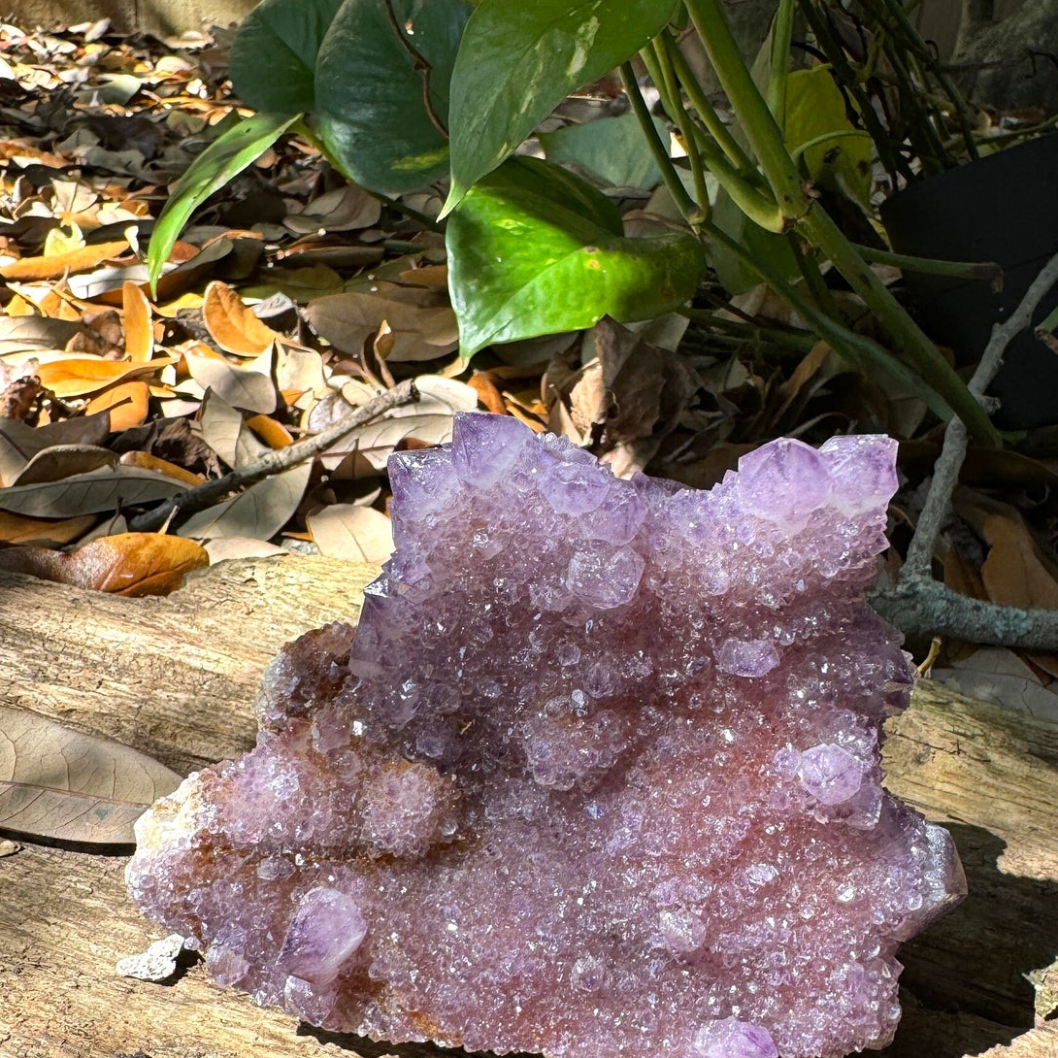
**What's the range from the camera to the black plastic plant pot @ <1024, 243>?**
61.4cm

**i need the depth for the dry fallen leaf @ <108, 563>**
56.5cm

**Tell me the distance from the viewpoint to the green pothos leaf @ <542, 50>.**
46.9cm

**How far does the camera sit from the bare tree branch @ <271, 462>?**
61.4cm

